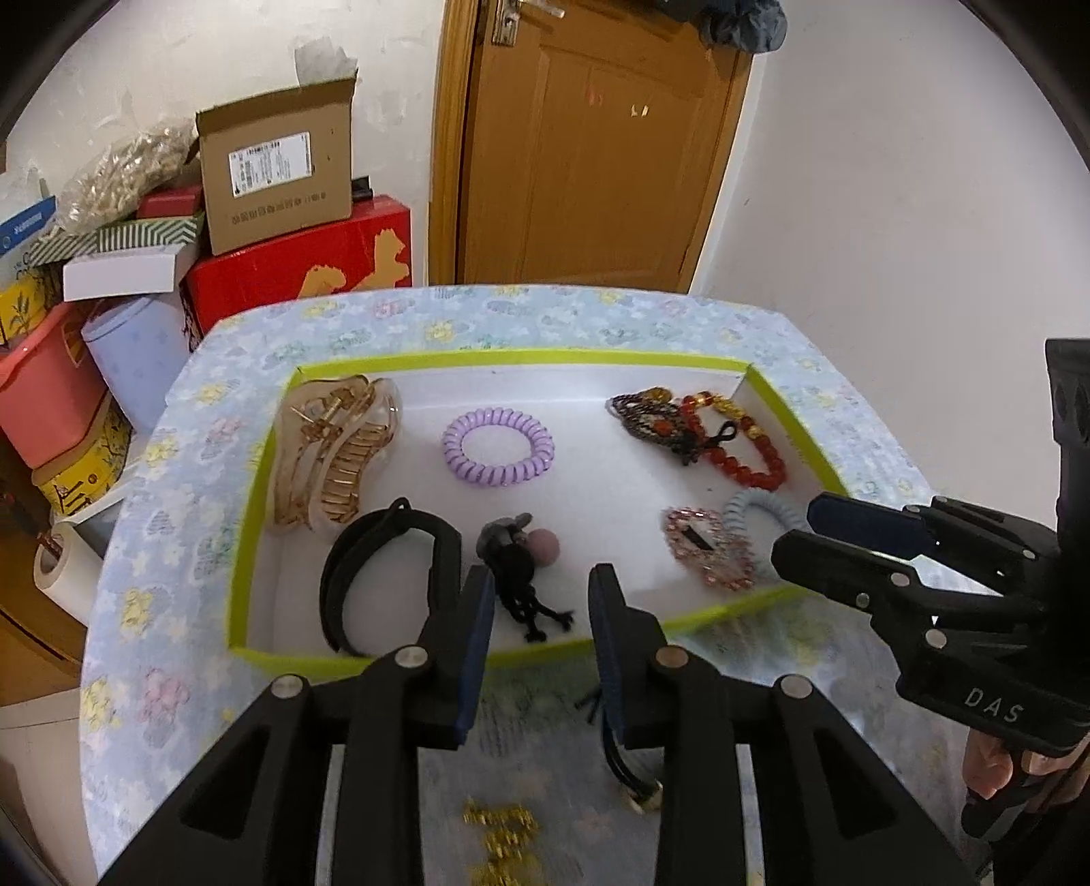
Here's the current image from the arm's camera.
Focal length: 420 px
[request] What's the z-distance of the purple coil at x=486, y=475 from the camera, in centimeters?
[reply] 19 cm.
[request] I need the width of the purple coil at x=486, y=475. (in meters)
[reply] 0.06 m
